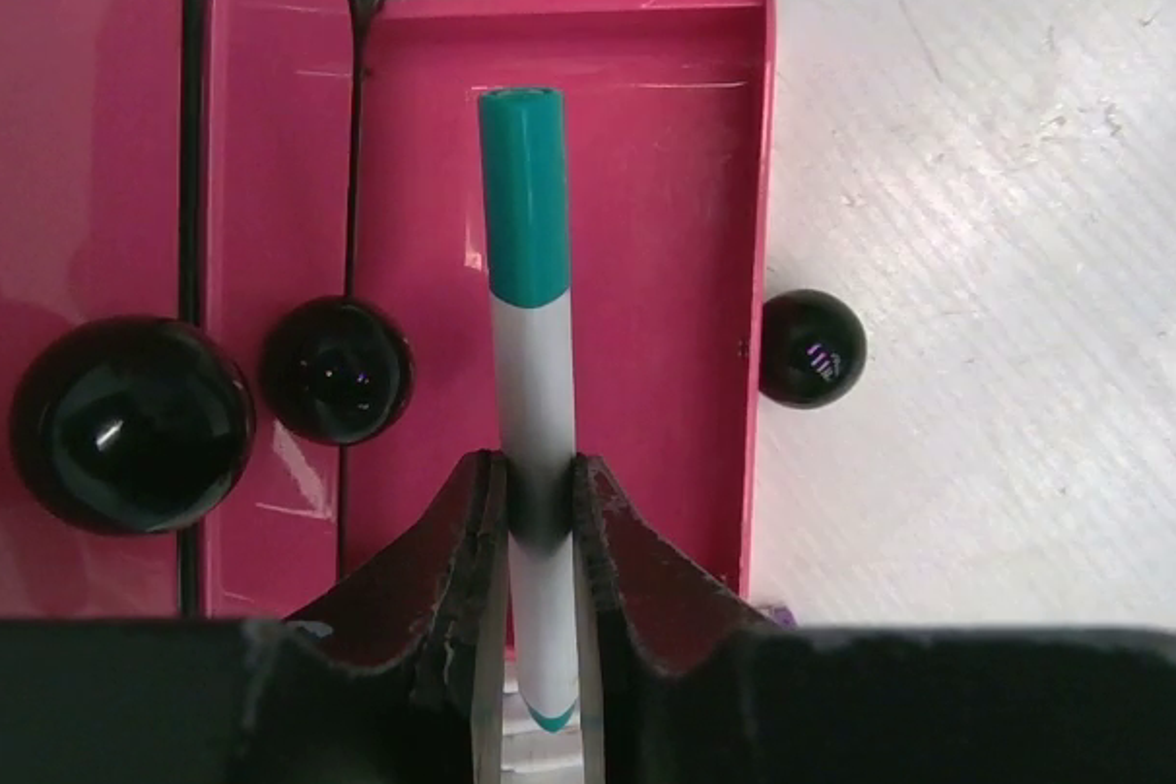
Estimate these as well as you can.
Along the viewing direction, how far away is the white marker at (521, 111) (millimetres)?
110
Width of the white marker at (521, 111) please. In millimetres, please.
12
